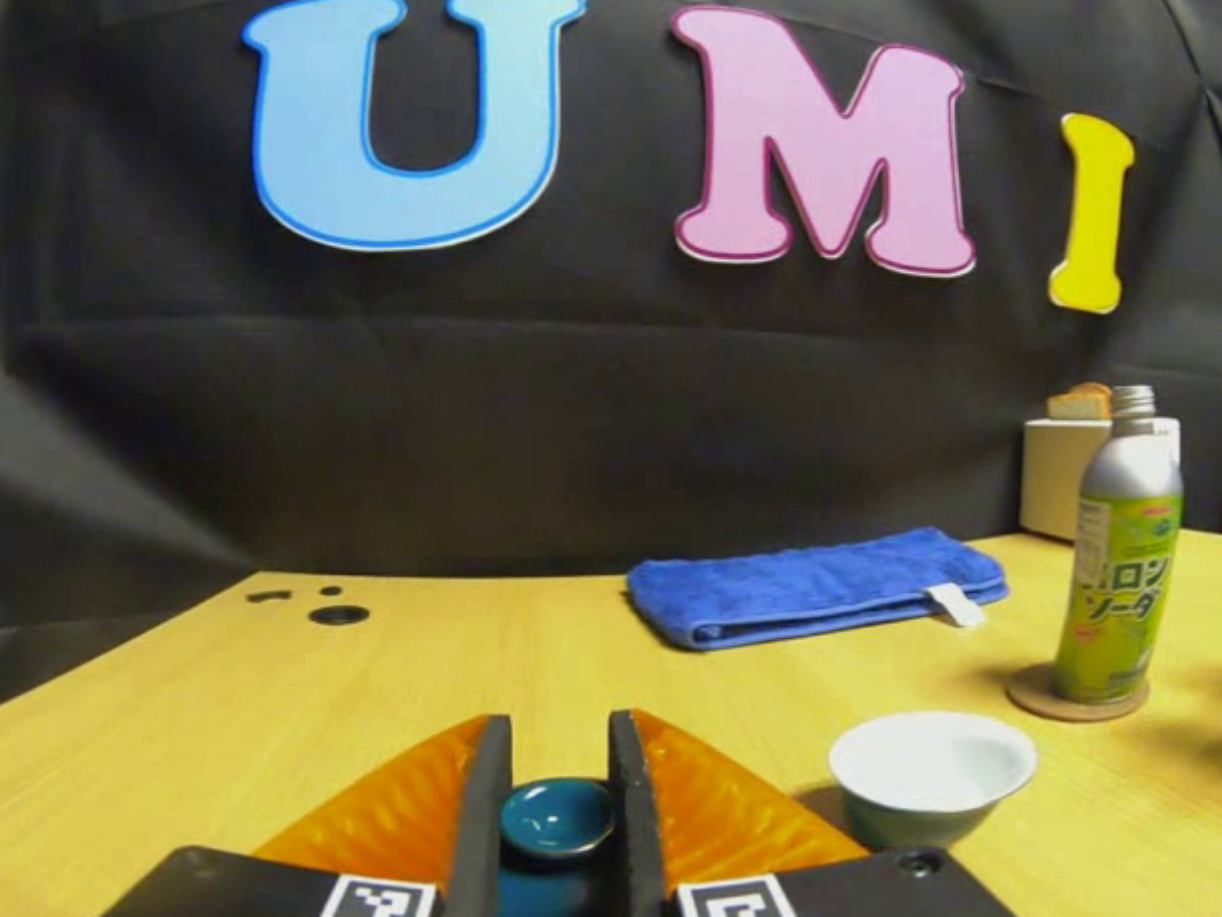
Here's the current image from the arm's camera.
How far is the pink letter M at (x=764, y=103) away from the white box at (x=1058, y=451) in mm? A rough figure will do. 607 millimetres.
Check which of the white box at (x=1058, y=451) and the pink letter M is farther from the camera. The white box.
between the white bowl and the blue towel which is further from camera The blue towel.
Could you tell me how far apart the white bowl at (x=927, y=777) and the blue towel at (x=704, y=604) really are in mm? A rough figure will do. 314 millimetres.
